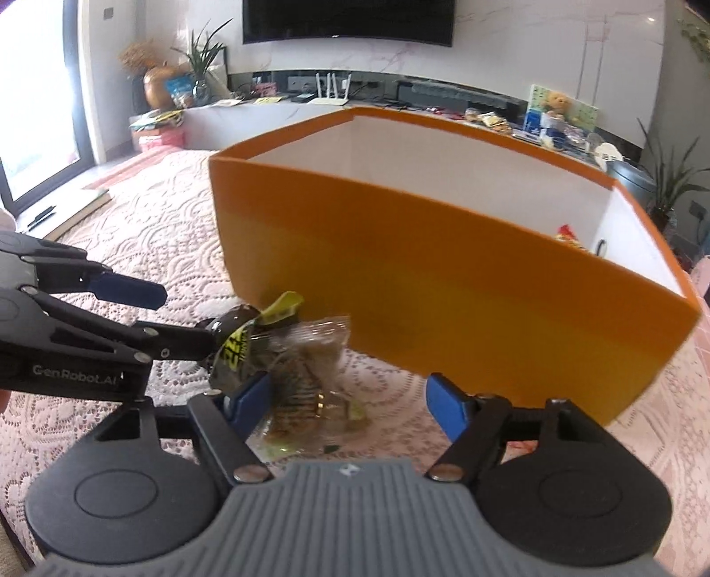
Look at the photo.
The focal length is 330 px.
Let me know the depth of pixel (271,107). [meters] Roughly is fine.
It's roughly 1.55 m from the lens.
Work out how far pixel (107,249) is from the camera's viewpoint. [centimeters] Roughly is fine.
Its depth is about 31 cm.
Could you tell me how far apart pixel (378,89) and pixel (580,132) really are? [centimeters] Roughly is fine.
approx 110 cm
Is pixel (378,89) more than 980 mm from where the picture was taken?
yep
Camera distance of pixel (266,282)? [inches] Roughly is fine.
9 in, roughly.
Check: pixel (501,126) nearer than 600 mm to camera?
nope
